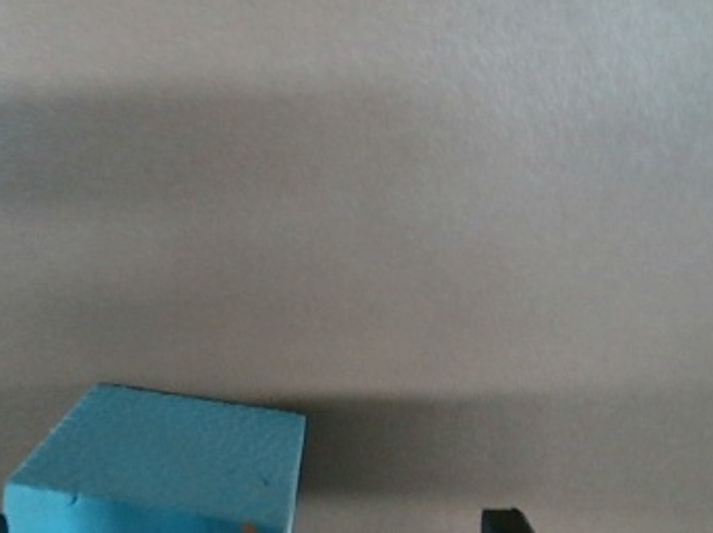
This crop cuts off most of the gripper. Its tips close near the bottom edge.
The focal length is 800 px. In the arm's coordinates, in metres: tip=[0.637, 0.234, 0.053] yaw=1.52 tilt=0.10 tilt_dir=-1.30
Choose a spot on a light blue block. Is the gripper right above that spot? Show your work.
Light blue block: at (151, 511)
Spot straight below the gripper: (247, 521)
Offset right in the picture ~ -0.019 m
Offset up in the picture ~ 0.003 m
Picture right, in the arm's axes = (cos(yaw), sin(yaw)) = (cos(1.52), sin(1.52)) = (0.051, 0.999)
Picture up, in the arm's axes = (-sin(yaw), cos(yaw)) = (-0.999, 0.051)
Move = offset right * picture right + offset up * picture up = -0.019 * (0.051, 0.999) + 0.003 * (-0.999, 0.051) = (-0.004, -0.019) m
Target = tip + move = (0.637, 0.234) + (-0.004, -0.019) = (0.633, 0.215) m
Distance to move = sqrt((-0.004)**2 + (-0.019)**2) = 0.019 m
Lined up (within 0.02 m)? 0.019 < 0.02, so yes
